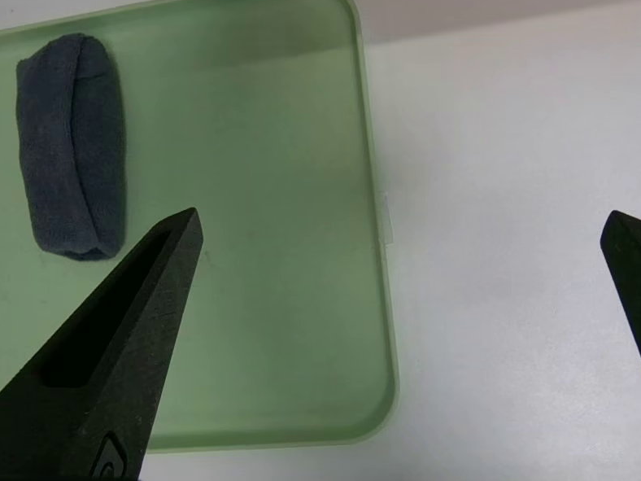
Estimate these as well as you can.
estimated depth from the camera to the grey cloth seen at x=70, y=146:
295 millimetres.
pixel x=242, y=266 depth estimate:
323 millimetres.
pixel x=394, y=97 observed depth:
307 millimetres.
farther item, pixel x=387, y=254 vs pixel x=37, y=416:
Pixel x=387, y=254.
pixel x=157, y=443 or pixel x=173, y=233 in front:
Pixel x=173, y=233.
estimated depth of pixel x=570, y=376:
283 millimetres.
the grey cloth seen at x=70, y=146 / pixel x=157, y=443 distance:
186 millimetres.
